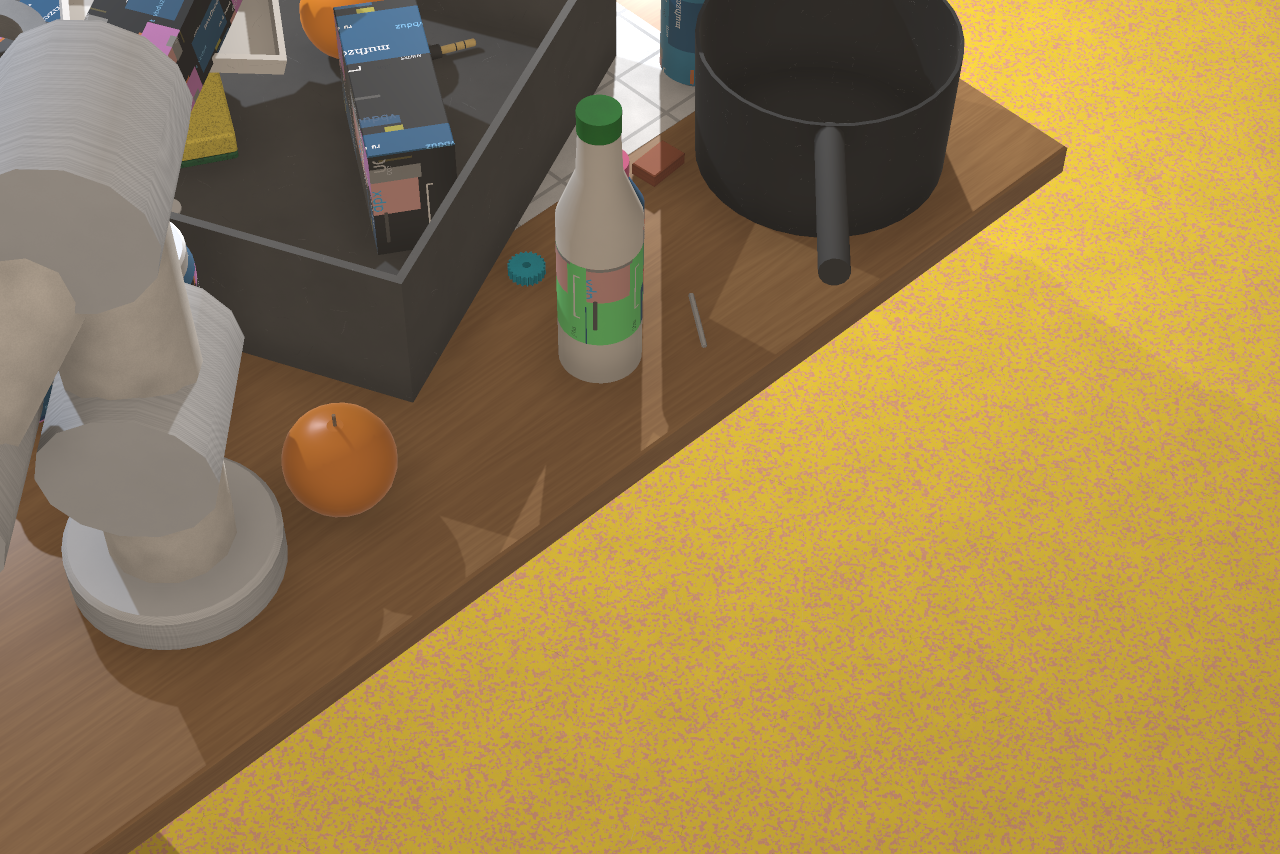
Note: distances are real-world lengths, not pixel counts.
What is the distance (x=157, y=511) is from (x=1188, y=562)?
1369mm

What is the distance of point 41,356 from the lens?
49.45 inches

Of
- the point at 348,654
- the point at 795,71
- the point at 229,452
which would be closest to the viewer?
the point at 348,654

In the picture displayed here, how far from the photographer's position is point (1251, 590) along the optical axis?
241.7 centimetres

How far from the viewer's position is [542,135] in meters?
1.736

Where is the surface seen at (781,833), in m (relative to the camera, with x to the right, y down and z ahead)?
(0.137, 0.392, 2.222)

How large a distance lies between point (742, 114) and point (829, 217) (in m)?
0.154

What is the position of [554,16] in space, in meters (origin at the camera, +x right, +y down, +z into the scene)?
(-0.069, -0.330, 1.851)

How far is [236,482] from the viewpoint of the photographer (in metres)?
1.529

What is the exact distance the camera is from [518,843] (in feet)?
7.258

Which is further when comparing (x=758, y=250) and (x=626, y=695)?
(x=626, y=695)

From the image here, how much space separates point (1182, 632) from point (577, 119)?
116.0 centimetres

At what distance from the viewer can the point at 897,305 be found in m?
2.679

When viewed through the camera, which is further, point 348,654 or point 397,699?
point 397,699

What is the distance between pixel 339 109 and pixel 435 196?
182 millimetres

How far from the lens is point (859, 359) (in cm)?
262.4

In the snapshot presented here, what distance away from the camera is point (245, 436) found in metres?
1.601
